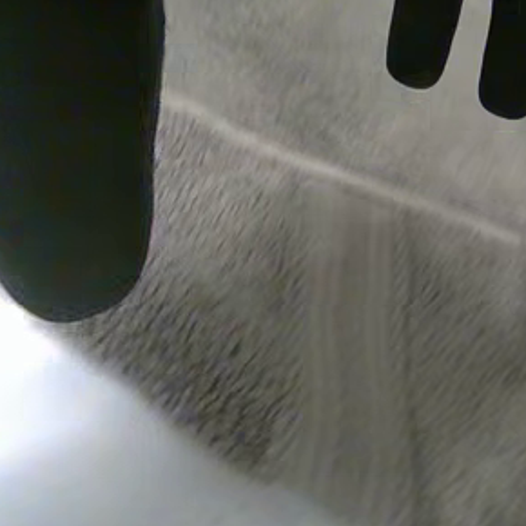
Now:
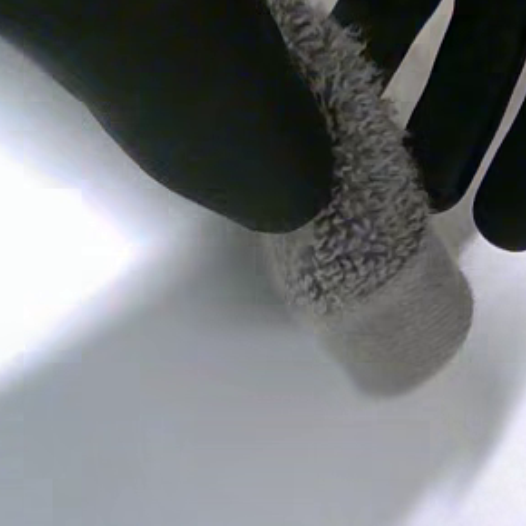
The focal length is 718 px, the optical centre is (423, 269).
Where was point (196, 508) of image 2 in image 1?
out of view
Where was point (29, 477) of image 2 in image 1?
out of view
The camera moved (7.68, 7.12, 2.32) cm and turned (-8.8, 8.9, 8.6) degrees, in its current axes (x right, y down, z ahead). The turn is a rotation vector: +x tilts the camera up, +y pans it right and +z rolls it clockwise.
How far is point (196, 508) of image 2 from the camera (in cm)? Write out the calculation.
In image 1: out of view, so can't triangulate
Depth by eye ≈ 14.7 cm
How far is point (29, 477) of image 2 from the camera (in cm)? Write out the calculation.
In image 1: out of view, so can't triangulate
Depth by eye ≈ 13.4 cm
